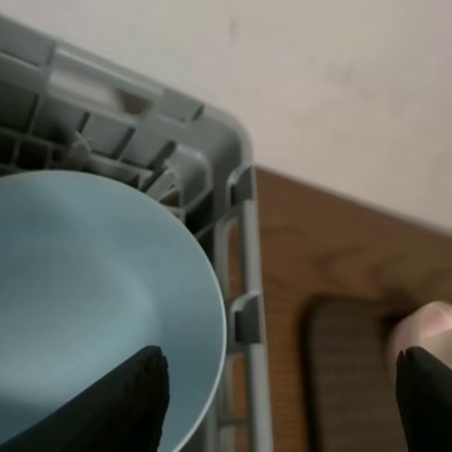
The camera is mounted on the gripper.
| the grey plastic lattice dish rack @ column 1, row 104 lateral offset from jaws | left 18cm |
| the grey plastic lattice dish rack up/down offset (gripper frame) | up 3cm |
